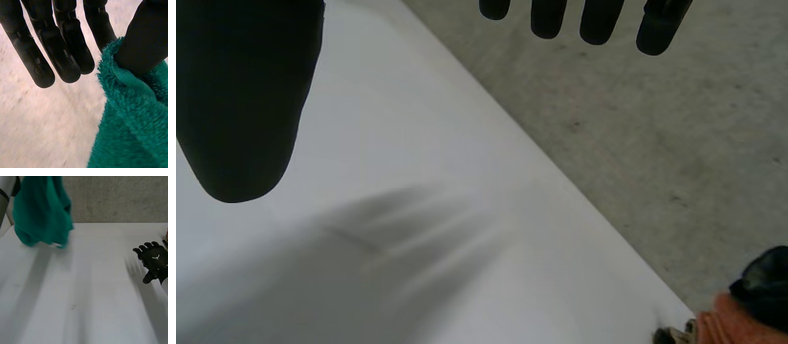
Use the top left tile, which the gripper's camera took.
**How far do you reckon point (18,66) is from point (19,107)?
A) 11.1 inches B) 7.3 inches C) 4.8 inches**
B) 7.3 inches

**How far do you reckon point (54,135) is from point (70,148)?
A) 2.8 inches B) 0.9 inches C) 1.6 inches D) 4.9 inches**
A) 2.8 inches

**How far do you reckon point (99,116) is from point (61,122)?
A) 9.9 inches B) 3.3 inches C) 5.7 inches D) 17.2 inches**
C) 5.7 inches

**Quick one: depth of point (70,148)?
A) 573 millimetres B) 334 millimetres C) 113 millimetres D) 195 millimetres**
A) 573 millimetres

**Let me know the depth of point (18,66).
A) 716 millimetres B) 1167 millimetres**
A) 716 millimetres

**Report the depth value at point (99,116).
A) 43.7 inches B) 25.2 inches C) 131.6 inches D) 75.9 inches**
B) 25.2 inches

